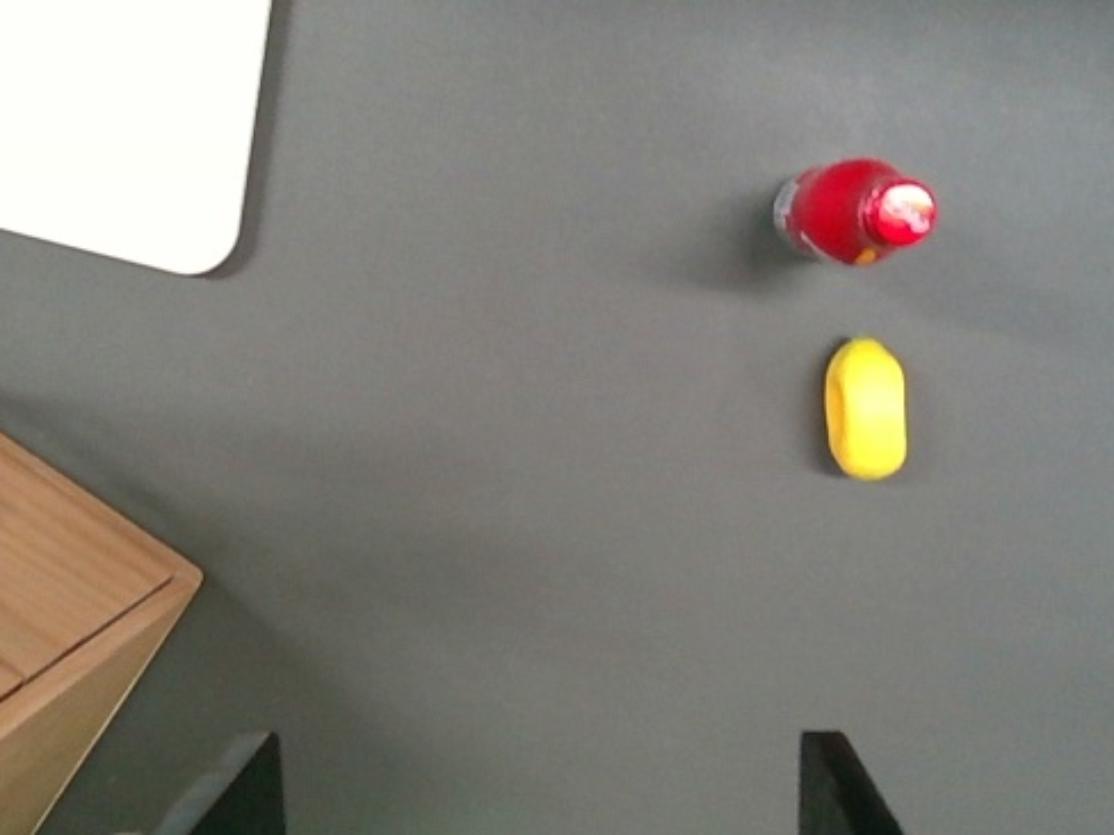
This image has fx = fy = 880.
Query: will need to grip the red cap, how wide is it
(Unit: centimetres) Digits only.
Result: 2.7
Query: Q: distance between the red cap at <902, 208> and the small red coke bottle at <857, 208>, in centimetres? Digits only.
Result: 2.3
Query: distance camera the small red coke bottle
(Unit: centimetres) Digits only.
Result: 37.7
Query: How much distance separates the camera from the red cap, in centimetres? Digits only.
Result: 35.9
